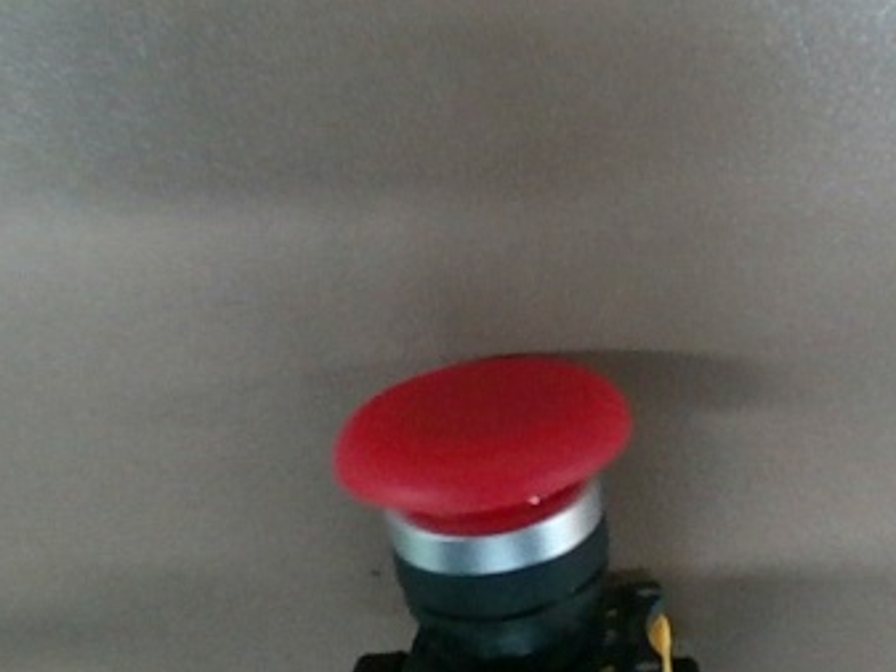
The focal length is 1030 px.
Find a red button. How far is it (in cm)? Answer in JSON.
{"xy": [477, 450], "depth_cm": 13.0}
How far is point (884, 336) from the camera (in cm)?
15.3
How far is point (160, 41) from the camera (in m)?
0.144
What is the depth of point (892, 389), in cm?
15.5
